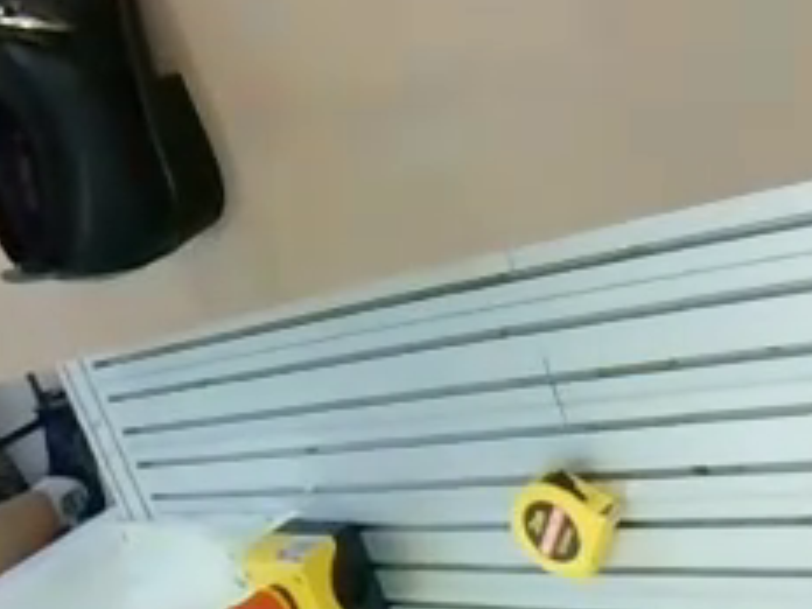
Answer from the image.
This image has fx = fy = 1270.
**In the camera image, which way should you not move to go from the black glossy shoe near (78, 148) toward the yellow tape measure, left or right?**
left

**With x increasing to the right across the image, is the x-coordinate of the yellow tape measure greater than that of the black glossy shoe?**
yes

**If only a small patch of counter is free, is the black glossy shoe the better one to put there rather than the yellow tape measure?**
no

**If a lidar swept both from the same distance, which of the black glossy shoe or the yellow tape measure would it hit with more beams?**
the black glossy shoe

